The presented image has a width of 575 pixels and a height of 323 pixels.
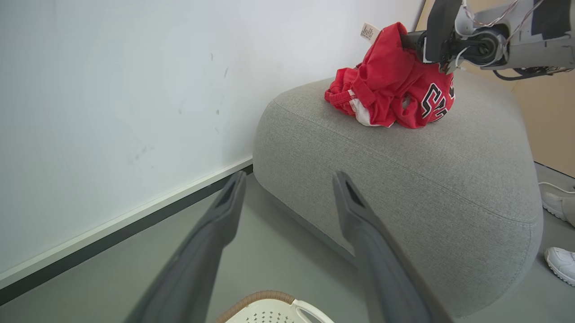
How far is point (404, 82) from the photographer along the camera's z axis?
0.333 meters

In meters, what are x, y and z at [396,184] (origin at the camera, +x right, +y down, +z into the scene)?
(0.173, 0.021, 0.345)

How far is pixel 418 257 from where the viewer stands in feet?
1.137

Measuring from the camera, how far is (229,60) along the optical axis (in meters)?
0.496

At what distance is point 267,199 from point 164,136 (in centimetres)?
33.3

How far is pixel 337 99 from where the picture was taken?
39.1 centimetres

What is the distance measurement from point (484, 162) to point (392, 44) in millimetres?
237

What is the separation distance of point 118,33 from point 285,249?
1.794 feet

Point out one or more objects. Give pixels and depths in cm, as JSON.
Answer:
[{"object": "clothing", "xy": [386, 85], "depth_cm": 34.0}]

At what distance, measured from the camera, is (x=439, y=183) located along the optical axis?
0.322 m

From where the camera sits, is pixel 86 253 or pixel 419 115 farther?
pixel 86 253

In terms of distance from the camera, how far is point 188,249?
0.227ft

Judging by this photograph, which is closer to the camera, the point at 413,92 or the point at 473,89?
the point at 413,92

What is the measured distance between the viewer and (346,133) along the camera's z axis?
393mm

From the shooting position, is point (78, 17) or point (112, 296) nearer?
point (78, 17)

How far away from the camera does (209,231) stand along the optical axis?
78 millimetres

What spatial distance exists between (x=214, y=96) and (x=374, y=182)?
0.405m

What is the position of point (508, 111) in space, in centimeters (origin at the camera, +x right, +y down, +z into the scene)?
(58.5, -16.0, 54.6)
